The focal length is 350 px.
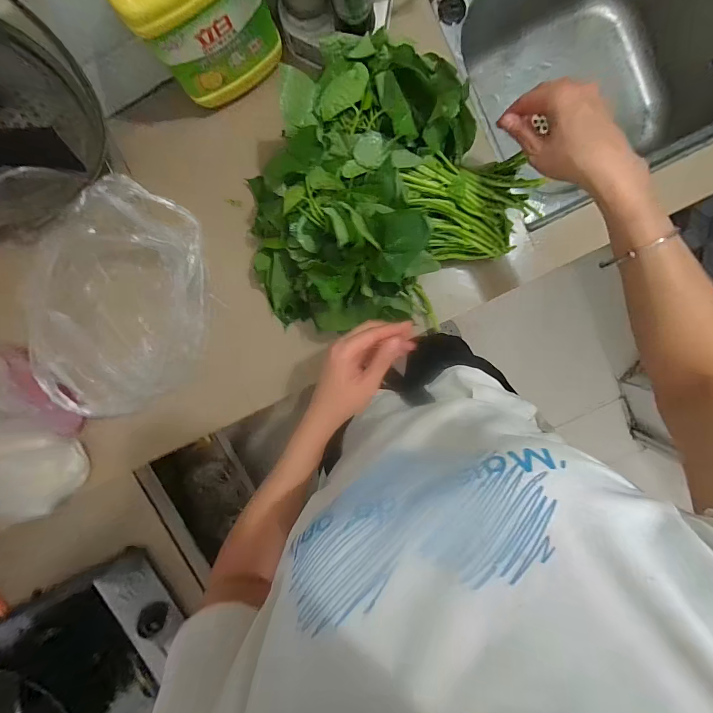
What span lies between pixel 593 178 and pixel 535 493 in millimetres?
283

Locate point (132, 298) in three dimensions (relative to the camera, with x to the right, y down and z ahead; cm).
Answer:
(-36.3, -9.4, 56.6)

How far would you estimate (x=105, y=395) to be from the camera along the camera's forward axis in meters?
0.537

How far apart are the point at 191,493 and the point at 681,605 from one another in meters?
1.150

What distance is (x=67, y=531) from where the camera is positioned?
90.6 centimetres

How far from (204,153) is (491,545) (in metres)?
0.726

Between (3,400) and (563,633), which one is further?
(3,400)

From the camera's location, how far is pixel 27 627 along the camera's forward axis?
0.725m

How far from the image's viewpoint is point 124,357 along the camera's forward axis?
563mm

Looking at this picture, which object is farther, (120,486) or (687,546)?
(120,486)

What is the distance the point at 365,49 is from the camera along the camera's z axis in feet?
1.266

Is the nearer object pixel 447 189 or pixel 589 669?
pixel 589 669

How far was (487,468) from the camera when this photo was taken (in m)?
0.219

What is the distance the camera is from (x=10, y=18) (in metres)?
0.335

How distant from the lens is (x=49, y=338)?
1.614ft

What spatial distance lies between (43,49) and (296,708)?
60.7 cm

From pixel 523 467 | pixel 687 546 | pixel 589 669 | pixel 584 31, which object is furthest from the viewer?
pixel 584 31

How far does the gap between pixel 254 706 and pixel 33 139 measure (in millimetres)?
517

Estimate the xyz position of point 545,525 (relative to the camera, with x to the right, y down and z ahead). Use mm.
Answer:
(99, 88, 183)

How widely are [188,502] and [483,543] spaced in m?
1.084

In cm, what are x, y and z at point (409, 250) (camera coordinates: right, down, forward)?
(6.2, -12.3, 40.2)

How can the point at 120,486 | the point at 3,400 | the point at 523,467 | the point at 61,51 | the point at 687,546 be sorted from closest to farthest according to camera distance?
the point at 687,546 < the point at 523,467 < the point at 61,51 < the point at 3,400 < the point at 120,486

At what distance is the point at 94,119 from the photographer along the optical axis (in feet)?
1.426
